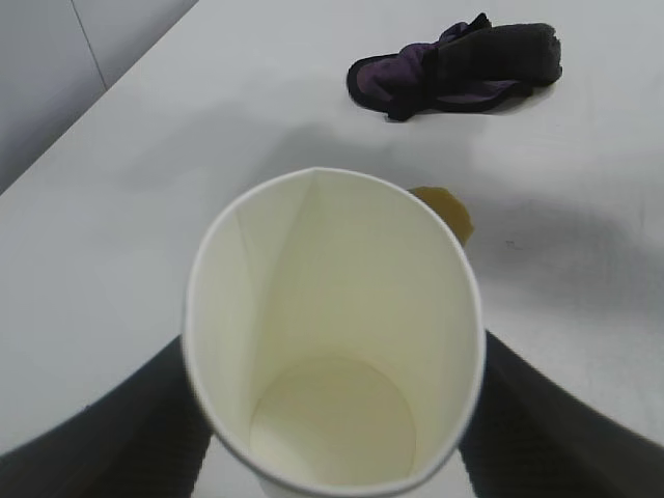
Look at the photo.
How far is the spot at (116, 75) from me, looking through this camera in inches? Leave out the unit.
17
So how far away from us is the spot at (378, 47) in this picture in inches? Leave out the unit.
16
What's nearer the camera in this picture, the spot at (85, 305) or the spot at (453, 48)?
spot at (85, 305)
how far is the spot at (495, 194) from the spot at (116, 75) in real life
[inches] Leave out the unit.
12
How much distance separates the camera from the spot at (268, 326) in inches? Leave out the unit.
6
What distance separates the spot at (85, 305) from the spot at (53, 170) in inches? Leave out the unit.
4
